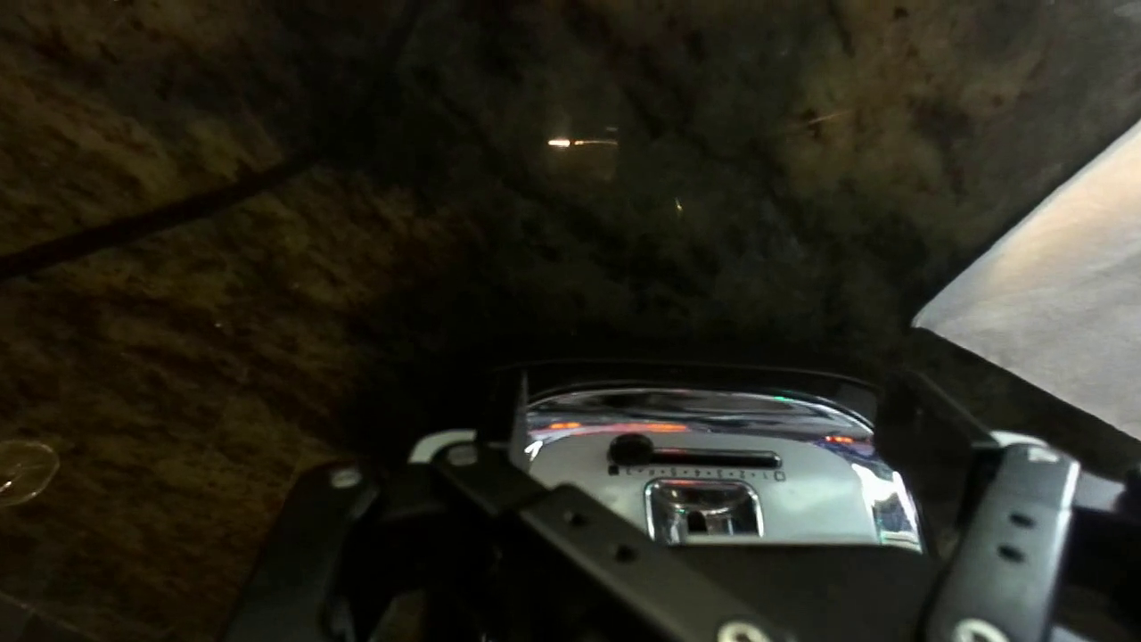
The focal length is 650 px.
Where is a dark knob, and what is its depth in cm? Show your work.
Location: (631, 450)
Edges: (609, 449), (654, 449)
Size in the image = 654 - 609 = 45 px
Physical size: about 1.4 cm
Depth = focal length * physical size / size in the image = 650 * 1.4 / 45 = 20.2 cm
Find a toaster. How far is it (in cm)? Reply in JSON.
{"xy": [825, 504], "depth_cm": 20.0}
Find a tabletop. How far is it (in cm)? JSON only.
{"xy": [222, 339], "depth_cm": 24.6}
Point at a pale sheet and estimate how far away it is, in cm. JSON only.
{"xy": [1051, 294], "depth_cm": 22.8}
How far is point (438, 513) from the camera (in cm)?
11.1
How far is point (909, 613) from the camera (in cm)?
8.2
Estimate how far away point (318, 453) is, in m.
0.297
